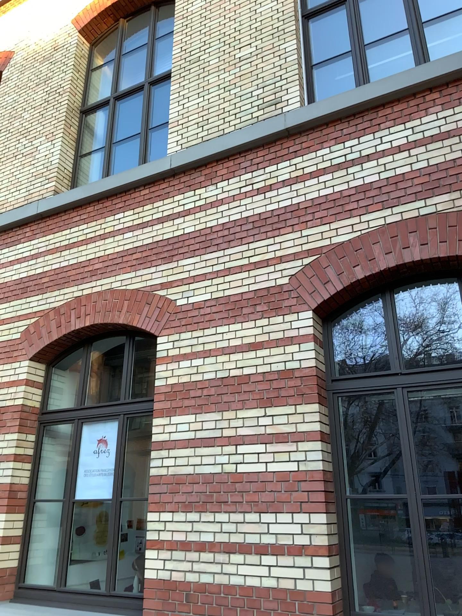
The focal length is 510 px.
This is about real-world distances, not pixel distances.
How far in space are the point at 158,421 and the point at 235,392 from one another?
809 mm

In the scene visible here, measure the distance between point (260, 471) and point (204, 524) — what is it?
0.62 m

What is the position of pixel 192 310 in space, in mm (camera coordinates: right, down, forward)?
(-352, 84, 4797)

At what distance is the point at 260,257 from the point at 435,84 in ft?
6.83

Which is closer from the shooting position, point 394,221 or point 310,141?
point 394,221

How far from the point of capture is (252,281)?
459cm

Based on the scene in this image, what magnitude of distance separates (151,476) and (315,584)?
1610mm

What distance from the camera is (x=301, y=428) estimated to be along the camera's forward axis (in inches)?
155

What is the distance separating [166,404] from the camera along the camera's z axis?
15.1ft

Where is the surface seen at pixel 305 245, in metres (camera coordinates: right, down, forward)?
(0.66, -0.49, 4.46)

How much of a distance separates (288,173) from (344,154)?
531mm

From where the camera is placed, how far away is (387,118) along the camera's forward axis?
4.48 meters

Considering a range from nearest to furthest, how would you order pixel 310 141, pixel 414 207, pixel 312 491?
pixel 312 491
pixel 414 207
pixel 310 141

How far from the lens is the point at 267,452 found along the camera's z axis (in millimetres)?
3990

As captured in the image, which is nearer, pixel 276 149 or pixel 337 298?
pixel 337 298

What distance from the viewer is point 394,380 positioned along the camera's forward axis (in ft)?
13.0

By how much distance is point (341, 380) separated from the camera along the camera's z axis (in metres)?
4.16

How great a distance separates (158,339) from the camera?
490cm

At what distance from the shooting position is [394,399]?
391 centimetres

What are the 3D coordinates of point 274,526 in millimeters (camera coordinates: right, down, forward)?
(326, 1657, 3756)

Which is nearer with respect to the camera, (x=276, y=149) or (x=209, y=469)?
(x=209, y=469)

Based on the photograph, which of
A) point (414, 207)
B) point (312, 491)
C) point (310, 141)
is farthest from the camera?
point (310, 141)

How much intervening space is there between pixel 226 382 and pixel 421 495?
172 cm
